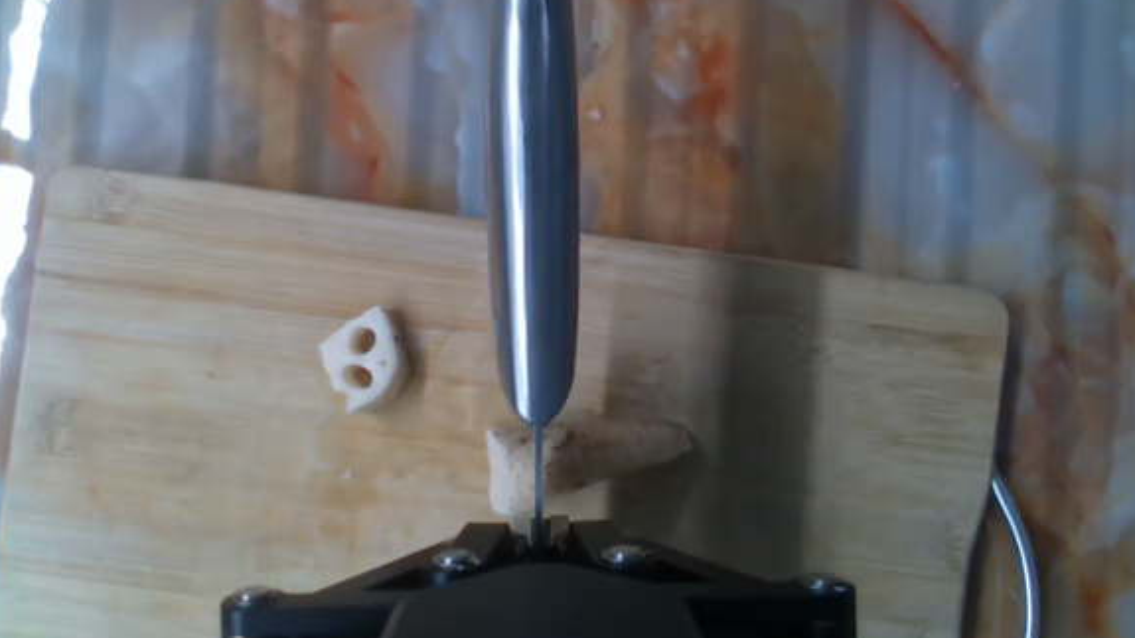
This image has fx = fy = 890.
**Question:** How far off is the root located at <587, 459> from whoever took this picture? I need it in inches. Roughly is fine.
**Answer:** Estimated at 12 inches.

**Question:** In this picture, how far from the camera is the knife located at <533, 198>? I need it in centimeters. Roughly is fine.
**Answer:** It's about 16 centimeters away.

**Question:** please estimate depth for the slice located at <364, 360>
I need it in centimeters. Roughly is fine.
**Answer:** It's about 30 centimeters away.

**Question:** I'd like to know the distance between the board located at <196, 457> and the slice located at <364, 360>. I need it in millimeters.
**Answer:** roughly 68 millimeters

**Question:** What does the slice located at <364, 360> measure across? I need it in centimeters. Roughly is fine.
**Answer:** Probably around 3 centimeters.

